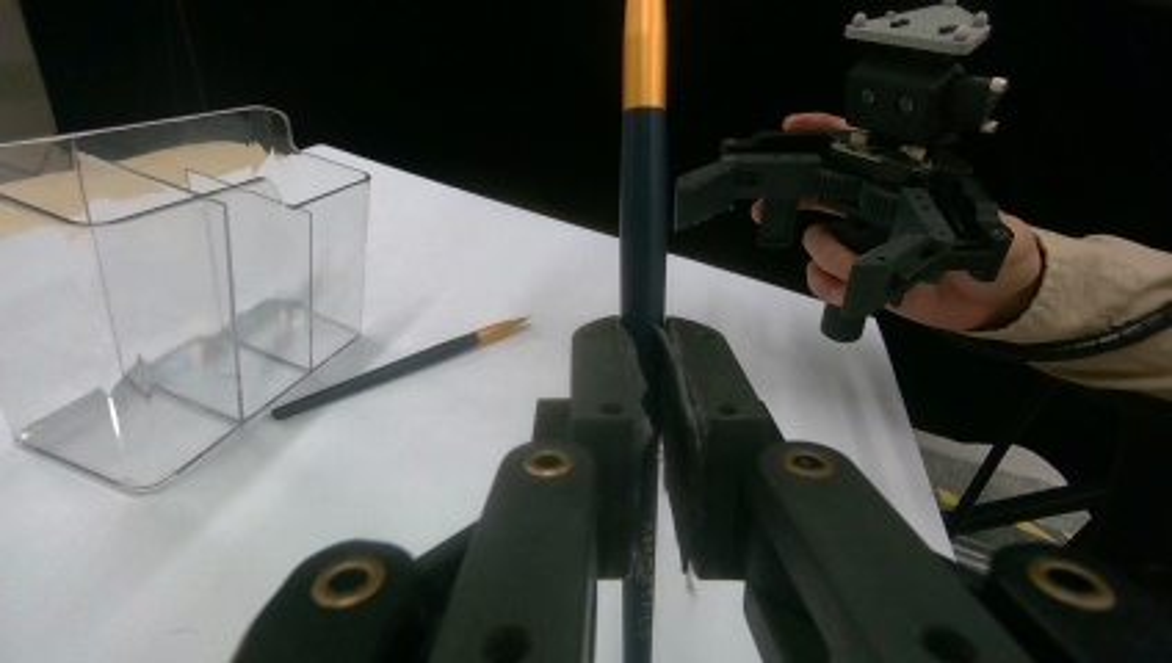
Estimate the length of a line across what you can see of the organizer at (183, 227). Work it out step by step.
True span ~ 13.4 cm
Edges: (185, 120), (185, 468)
Span in pixels = 468 - 120 = 348 px
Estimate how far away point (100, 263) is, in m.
0.158
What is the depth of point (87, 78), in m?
1.045
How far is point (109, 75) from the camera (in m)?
1.066
